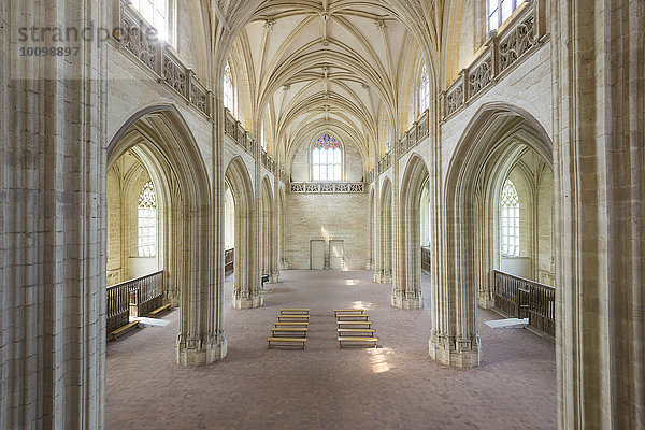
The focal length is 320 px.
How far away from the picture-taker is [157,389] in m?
7.65

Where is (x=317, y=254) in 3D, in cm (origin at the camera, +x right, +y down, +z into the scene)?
(-42, 340, 2805)

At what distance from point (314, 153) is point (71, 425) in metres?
26.6

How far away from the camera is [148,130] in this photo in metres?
9.48

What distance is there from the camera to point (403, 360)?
9.25 meters

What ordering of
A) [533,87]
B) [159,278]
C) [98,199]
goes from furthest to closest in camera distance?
[159,278] > [533,87] > [98,199]

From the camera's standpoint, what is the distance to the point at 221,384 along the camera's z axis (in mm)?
7898

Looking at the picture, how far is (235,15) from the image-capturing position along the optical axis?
1018 centimetres

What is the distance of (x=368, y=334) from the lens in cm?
1119

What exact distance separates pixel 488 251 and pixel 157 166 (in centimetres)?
1626

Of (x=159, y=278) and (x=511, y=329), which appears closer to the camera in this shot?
(x=511, y=329)

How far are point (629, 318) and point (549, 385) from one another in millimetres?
5037

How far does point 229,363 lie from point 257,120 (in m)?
10.9

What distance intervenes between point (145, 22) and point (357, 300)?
45.6 ft

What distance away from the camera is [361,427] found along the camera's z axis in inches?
243

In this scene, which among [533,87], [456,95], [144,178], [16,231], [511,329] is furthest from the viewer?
[144,178]

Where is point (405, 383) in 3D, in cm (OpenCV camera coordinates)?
(204, 411, 791)

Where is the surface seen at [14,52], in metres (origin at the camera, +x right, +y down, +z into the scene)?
(-3.52, -1.86, 3.69)

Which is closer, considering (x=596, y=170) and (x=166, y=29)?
(x=596, y=170)

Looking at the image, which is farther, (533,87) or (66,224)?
(533,87)

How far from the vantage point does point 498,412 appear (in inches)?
262

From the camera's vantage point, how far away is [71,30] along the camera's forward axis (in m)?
4.20

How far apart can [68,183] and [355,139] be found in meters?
25.8
